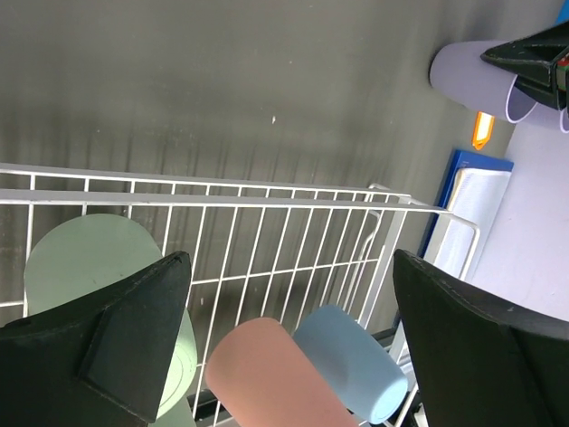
<question>Ranking the surface at column 393, row 298 and the surface at column 278, row 366 by distance from the camera, which comes out farther?</question>
<answer>The surface at column 393, row 298</answer>
<question>Given the surface at column 270, row 308 and the surface at column 52, row 263, return the one closer to the camera.</question>
<answer>The surface at column 52, row 263</answer>
<question>In this picture, how far from the camera is the surface at column 396, row 109?</question>
<answer>41.4 cm</answer>
<question>How far does the surface at column 507, row 115 lie from the point of view of this shot?</question>
<answer>36.7 cm</answer>
<question>How far does the camera sit from the surface at column 380, row 383?</question>
<answer>31.1 cm</answer>
<question>Roughly how far is the surface at column 52, row 263 from the surface at column 380, row 383 in the actual scene?</question>
<answer>27.3 cm</answer>
